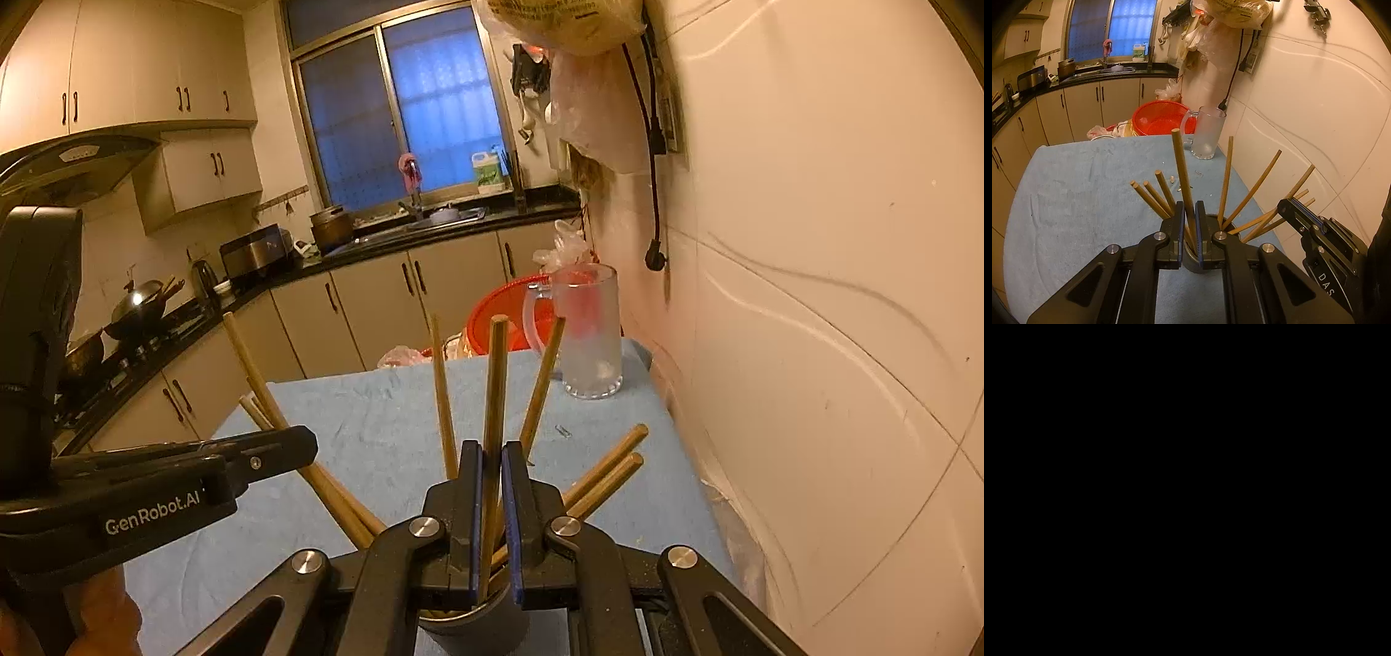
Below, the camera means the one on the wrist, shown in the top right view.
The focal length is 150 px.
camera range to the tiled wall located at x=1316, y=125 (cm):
28.2
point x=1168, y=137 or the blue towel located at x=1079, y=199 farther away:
point x=1168, y=137
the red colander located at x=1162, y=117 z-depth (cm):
91.5
